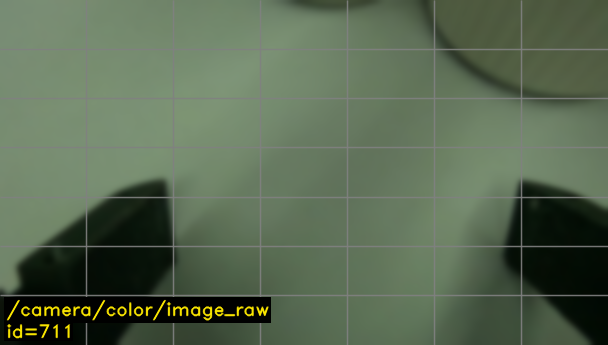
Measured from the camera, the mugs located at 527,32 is 99 millimetres away.
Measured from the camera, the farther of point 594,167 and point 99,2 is point 99,2.
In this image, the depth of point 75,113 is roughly 119 millimetres.
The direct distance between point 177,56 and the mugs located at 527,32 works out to 118 millimetres.
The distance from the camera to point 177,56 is 130 millimetres.
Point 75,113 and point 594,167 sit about 172 millimetres from each other.
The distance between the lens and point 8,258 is 98 millimetres.
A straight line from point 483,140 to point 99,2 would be 160 millimetres long.
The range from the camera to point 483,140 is 112 millimetres.
